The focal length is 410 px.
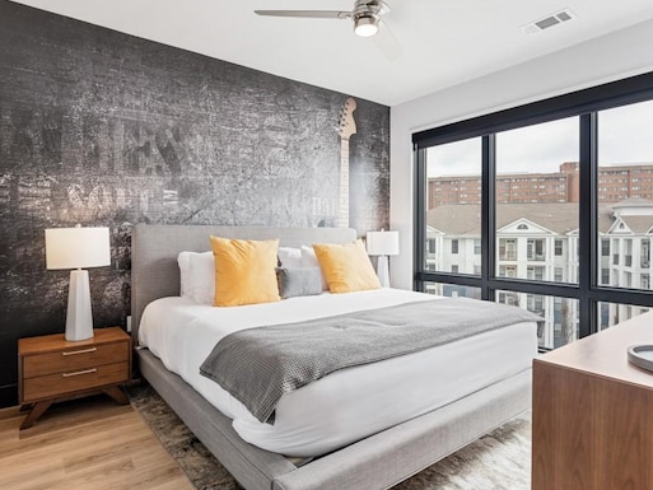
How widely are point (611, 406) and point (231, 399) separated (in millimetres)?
1451

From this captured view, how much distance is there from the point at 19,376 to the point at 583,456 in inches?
116

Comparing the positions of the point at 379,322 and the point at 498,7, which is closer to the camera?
the point at 379,322

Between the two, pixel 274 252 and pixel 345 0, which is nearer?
pixel 345 0

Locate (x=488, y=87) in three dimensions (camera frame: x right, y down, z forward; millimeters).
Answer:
(1600, -1563, 3972)

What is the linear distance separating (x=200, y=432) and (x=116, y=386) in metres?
1.14

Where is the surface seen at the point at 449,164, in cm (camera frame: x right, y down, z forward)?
(140, -91, 458)

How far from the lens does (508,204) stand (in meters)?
4.02

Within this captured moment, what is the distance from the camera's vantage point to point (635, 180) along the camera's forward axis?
3145 millimetres

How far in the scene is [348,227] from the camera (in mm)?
4727

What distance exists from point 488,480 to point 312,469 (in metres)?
1.01

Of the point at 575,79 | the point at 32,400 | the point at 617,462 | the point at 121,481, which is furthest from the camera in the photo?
the point at 575,79

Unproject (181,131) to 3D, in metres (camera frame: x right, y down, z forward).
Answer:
(-1.25, -0.98, 3.53)

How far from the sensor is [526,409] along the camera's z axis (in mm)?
2425

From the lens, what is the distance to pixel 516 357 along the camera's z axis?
252 centimetres

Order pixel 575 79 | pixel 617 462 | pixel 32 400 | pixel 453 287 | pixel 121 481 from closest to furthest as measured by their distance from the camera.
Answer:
pixel 617 462, pixel 121 481, pixel 32 400, pixel 575 79, pixel 453 287

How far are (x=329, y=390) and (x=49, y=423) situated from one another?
2131 mm

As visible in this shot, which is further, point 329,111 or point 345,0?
point 329,111

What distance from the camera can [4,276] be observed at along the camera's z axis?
2.85 meters

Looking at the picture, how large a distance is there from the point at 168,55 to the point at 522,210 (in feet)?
11.5

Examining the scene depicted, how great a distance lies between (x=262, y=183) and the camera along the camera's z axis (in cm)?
402

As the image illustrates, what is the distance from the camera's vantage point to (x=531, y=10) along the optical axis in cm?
284

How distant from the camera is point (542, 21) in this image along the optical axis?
117 inches
